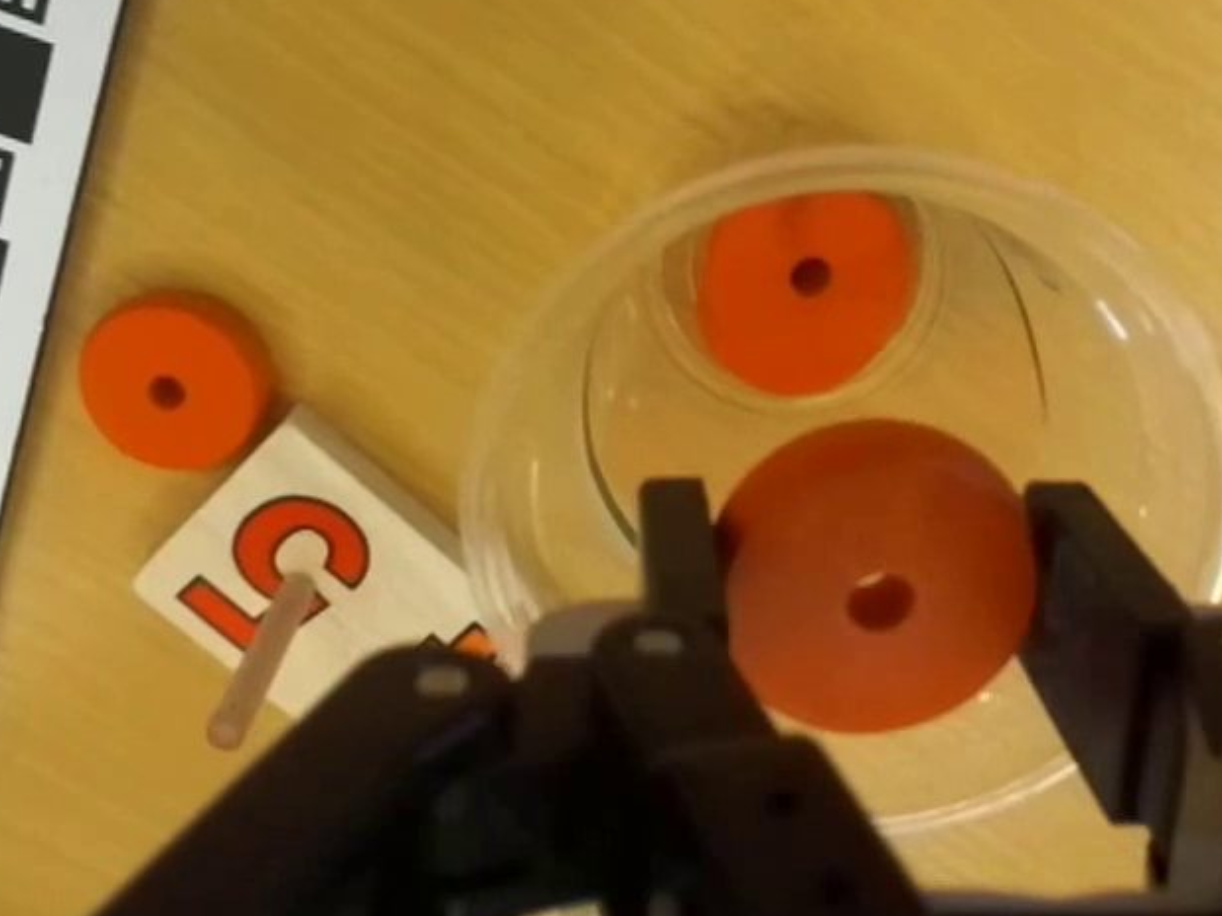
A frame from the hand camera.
**Question:** What's the minimum gripper opening that fits around the orange disc at (x=176, y=360)? Give it in cm.
**Answer:** Approx. 3.8 centimeters.

